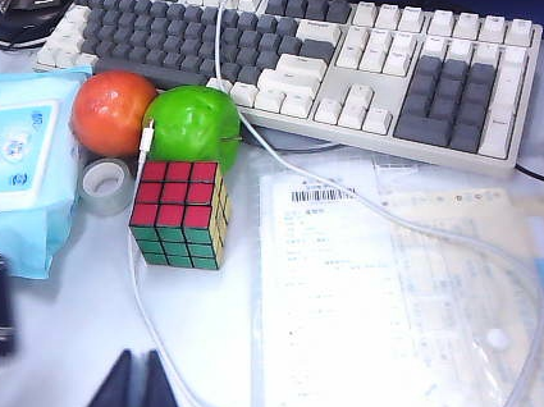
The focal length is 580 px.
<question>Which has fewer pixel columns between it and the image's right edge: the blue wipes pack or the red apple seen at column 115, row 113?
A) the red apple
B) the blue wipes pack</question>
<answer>A</answer>
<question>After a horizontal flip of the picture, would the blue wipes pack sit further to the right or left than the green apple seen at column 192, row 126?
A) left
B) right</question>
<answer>B</answer>
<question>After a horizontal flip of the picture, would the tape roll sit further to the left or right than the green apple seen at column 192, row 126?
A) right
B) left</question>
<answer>A</answer>
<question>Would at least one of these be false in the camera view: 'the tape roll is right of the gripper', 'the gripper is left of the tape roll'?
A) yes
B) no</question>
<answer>A</answer>
